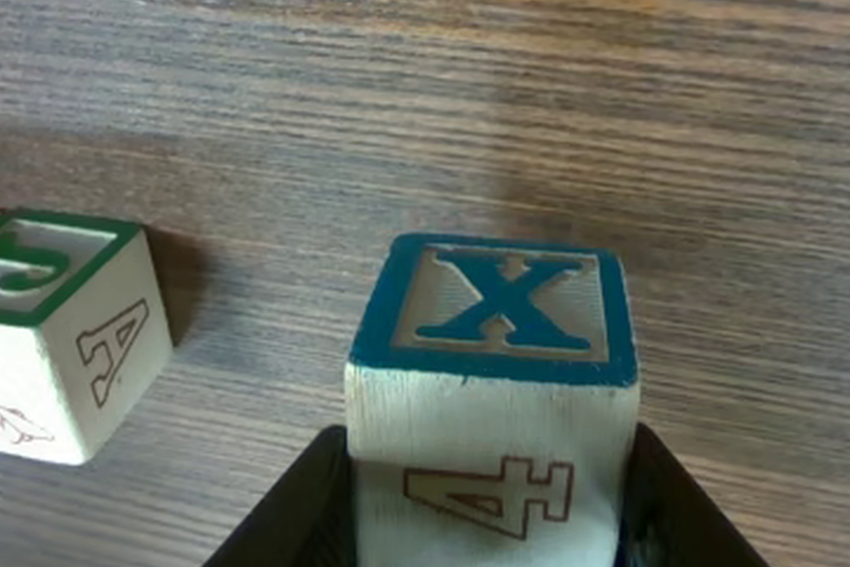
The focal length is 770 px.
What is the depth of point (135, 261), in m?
0.135
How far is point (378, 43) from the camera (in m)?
0.111
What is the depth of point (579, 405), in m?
0.075
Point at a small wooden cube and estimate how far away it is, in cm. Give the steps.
Location: (492, 360)
Endpoints: (347, 403), (634, 428)
Size in the image = √((634 - 347)² + (428 - 403)²) = 288 px
True size ≈ 2.9 cm
Depth = focal length × true size / size in the image = 770 × 2.9 / 288 = 7.8 cm
